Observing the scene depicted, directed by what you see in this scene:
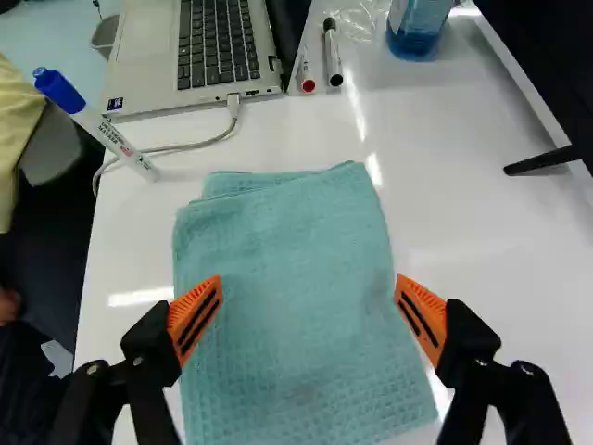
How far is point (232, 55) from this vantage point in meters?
0.283

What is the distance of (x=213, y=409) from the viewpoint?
15.7 centimetres

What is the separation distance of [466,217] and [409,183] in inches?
2.56

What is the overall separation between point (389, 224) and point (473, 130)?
166 millimetres

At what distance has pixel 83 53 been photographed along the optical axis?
1.466m

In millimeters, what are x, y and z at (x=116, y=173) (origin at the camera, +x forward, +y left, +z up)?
(235, 202, 61)

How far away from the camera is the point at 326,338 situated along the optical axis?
0.170 meters

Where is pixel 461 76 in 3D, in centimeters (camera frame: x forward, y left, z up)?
(28.8, -20.8, 20.5)

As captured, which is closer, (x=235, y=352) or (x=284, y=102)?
(x=235, y=352)

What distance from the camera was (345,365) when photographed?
166mm

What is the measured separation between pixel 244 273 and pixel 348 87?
0.854ft

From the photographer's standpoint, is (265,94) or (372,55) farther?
(372,55)

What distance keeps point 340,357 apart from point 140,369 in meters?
0.127

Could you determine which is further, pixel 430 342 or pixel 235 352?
pixel 235 352

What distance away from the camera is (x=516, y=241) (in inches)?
8.35

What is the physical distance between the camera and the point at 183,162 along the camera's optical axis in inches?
9.44

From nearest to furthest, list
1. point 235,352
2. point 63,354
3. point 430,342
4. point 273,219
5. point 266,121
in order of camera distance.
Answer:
point 430,342
point 235,352
point 273,219
point 266,121
point 63,354

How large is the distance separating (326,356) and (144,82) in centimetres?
36.4

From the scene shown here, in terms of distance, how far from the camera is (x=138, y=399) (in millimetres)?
88

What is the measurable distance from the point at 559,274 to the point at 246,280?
0.943 ft

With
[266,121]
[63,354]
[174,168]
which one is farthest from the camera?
[63,354]

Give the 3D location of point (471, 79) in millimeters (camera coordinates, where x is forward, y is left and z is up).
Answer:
(286, -219, 200)

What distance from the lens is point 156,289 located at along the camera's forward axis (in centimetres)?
19.5
